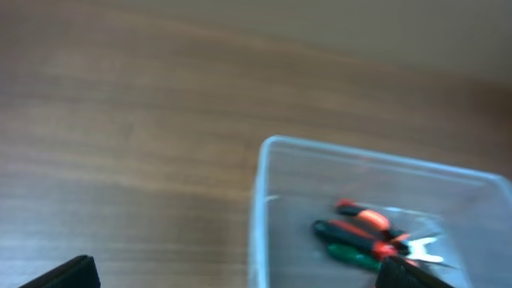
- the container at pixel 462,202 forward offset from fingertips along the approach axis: 27 cm
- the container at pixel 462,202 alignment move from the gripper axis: right by 30 cm, down by 15 cm
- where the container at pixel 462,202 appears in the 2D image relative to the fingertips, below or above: above
